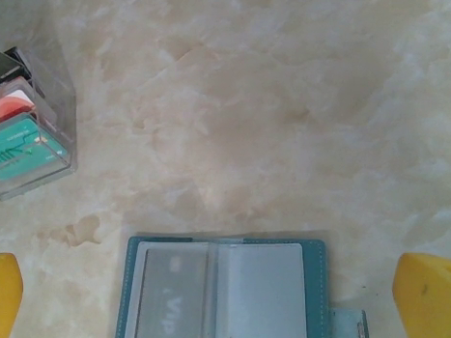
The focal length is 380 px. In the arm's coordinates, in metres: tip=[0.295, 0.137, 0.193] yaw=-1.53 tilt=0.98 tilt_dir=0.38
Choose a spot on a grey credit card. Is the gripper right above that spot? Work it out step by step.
Grey credit card: pixel (172, 299)
Going straight down, the gripper lands at: (329, 294)
Offset right in the image ≈ -0.110 m
Offset up in the image ≈ -0.002 m
Image right, in the arm's axes = (cos(yaw), sin(yaw)) = (cos(-1.53), sin(-1.53)) = (0.041, -0.999)
Image up, in the arm's axes = (-sin(yaw), cos(yaw)) = (0.999, 0.041)
Move = offset right * image right + offset up * image up = -0.110 * (0.041, -0.999) + (-0.002) * (0.999, 0.041) = (-0.007, 0.110) m
New position = tip + move = (0.295, 0.137) + (-0.007, 0.110) = (0.288, 0.247) m
Length of the move = sqrt((-0.007)^2 + 0.110^2) = 0.110 m
Lined up (within 0.02 m)? 0.110 >= 0.02, so no
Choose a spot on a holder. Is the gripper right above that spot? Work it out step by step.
Holder: pixel (283, 295)
Going straight down, the gripper lands at: (329, 294)
Offset right in the image ≈ -0.029 m
Offset up in the image ≈ 0.000 m
Image right, in the arm's axes = (cos(yaw), sin(yaw)) = (cos(-1.53), sin(-1.53)) = (0.041, -0.999)
Image up, in the arm's axes = (-sin(yaw), cos(yaw)) = (0.999, 0.041)
Move = offset right * image right + offset up * image up = -0.029 * (0.041, -0.999) + 0.000 * (0.999, 0.041) = (-0.001, 0.029) m
New position = tip + move = (0.295, 0.137) + (-0.001, 0.029) = (0.294, 0.166) m
Length of the move = sqrt((-0.001)^2 + 0.029^2) = 0.029 m
Lined up (within 0.02 m)? 0.029 >= 0.02, so no
